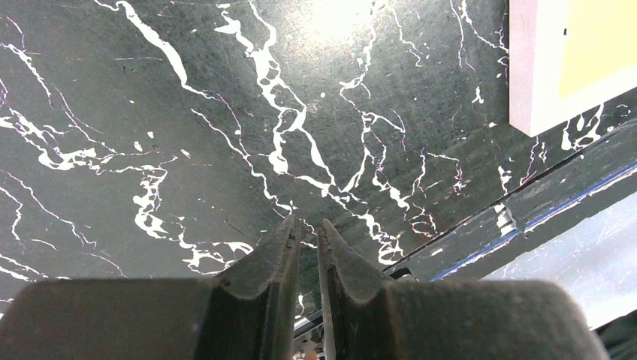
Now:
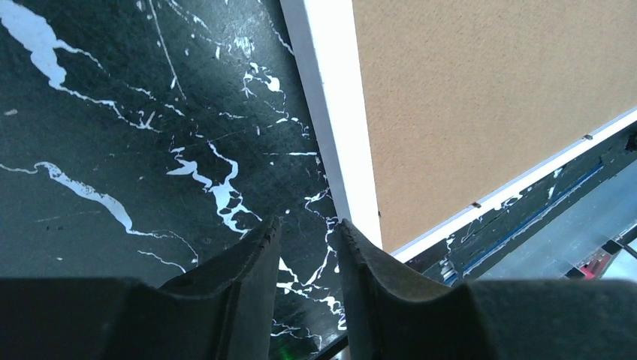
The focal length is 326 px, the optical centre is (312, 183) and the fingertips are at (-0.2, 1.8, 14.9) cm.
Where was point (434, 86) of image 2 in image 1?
out of view
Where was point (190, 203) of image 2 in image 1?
[234, 66]
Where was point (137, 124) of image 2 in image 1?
out of view
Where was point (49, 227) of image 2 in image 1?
[125, 67]
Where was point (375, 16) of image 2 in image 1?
out of view
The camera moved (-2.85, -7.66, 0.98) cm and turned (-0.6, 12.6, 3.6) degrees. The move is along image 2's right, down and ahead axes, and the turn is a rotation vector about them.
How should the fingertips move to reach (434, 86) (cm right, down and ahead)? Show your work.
In image 1: out of view, so can't triangulate
Estimated depth: about 16.7 cm
Right of the camera = (x - centre x) * depth / focal length = (434 - 312) * 16.7 / 326 = 6.2 cm
Down from the camera = (y - centre y) * depth / focal length = (86 - 183) * 16.7 / 326 = -5.0 cm
From the fingertips = (right, down, depth) - fingertips = (6.2, -5.0, 16.7) - (-0.2, 1.8, 14.9) = (6.4, -6.8, 1.8) cm
Would closing now pinch that exact spot? no
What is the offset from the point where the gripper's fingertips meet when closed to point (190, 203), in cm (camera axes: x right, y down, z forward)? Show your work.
In image 1: (234, 66)
Lens distortion: small
Corrected for the turn = (234, 66) rotated by (0.6, -12.6, -3.6) degrees = (144, 60)
Disparity in y = 60 - 203 = -143 px
Pixels from centre = 60 - 183 = -123 px
Depth = (focal length * move down - pixels from centre * move ahead) / disparity = (326 * (-7.66) - (-123) * 0.98) / (-143) = (-2497.16 - (-120.54)) / (-143) = -2376.62 / (-143) = 16.6 cm
Right of the camera = (x - centre x) * depth / focal length = (190 - 312) * 16.6 / 326 = -6.2 cm
Down from the camera = (y - centre y) * depth / focal length = (203 - 183) * 16.6 / 326 = 1.0 cm
From the fingertips = (right, down, depth) - fingertips = (-6.2, 1.0, 16.6) - (-0.2, 1.8, 14.9) = (-6.0, -0.8, 1.7) cm
Would closing now pinch that exact spot? no
